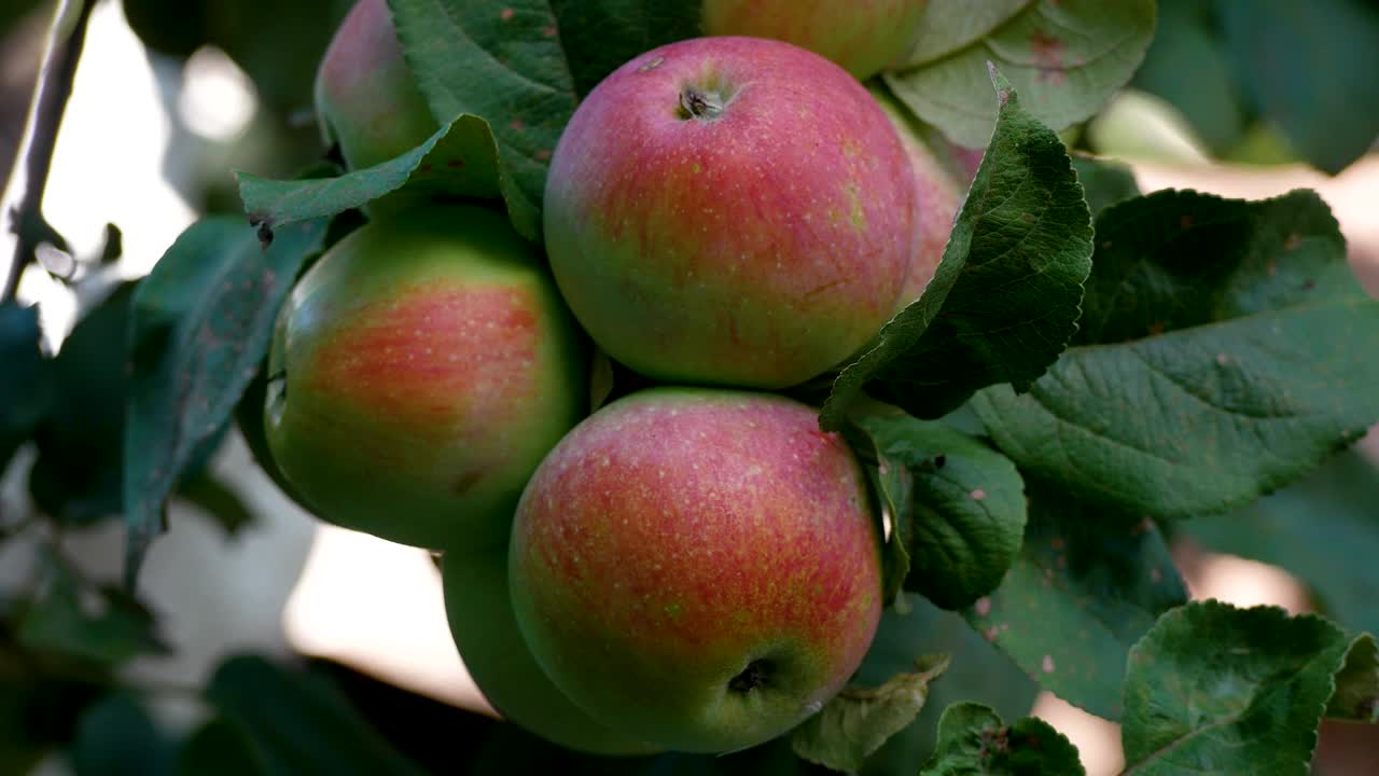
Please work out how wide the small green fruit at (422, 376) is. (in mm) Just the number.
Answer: 68
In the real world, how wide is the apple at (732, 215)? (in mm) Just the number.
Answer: 70
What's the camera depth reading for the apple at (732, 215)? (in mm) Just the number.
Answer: 366
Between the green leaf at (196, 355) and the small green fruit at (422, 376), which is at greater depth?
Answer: green leaf
